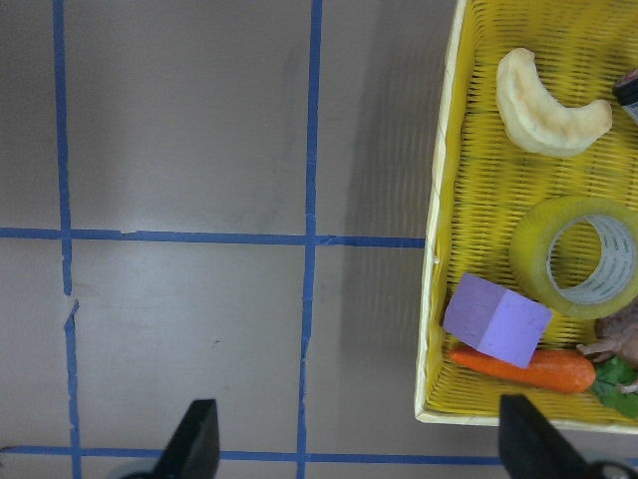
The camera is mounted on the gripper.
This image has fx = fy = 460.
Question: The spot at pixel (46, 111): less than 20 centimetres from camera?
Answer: No.

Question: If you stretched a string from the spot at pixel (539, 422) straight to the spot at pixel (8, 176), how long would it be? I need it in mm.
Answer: About 519 millimetres.

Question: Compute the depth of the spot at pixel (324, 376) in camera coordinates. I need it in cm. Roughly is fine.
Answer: About 50 centimetres from the camera.

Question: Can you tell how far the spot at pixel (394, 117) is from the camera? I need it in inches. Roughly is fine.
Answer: Roughly 18 inches.

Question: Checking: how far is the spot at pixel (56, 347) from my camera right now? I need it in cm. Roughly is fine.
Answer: 50 centimetres from the camera.

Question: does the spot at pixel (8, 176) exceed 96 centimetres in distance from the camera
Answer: No.

